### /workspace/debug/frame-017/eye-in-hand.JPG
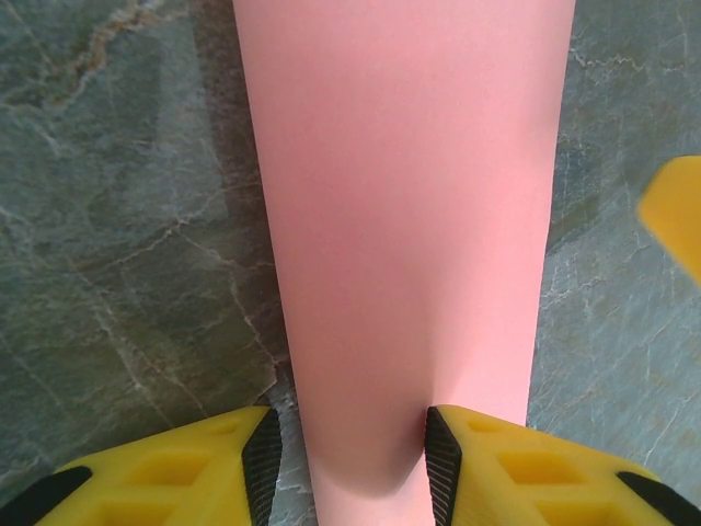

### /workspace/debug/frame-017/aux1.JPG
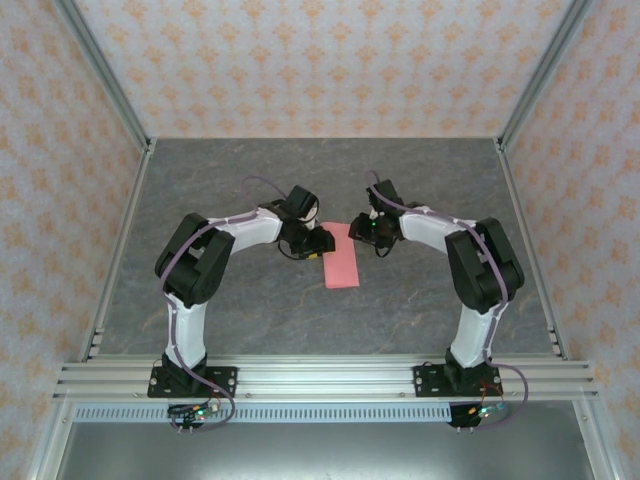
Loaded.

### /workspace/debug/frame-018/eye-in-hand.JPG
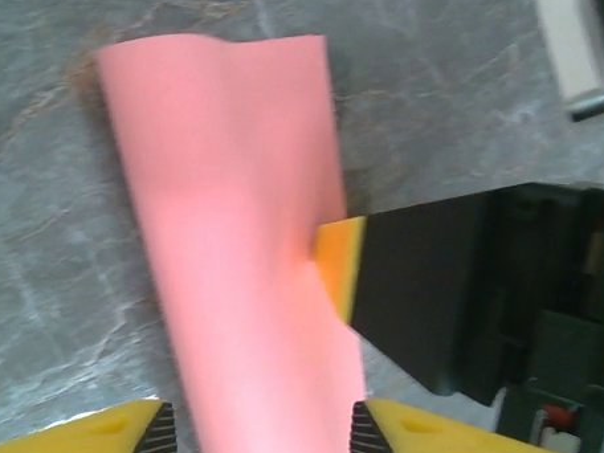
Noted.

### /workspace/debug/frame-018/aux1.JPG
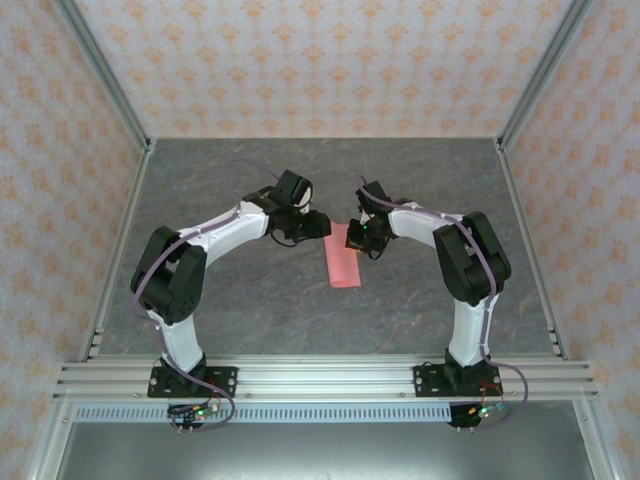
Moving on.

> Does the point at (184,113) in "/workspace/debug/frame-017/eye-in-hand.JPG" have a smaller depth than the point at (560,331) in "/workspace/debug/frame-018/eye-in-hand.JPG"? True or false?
true
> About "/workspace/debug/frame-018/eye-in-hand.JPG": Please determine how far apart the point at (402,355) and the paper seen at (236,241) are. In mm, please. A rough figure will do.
63 mm
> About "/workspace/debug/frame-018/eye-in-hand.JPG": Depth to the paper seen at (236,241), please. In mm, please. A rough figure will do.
173 mm
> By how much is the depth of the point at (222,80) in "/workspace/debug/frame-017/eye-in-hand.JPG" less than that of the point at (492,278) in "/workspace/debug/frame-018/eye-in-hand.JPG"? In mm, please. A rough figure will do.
80 mm
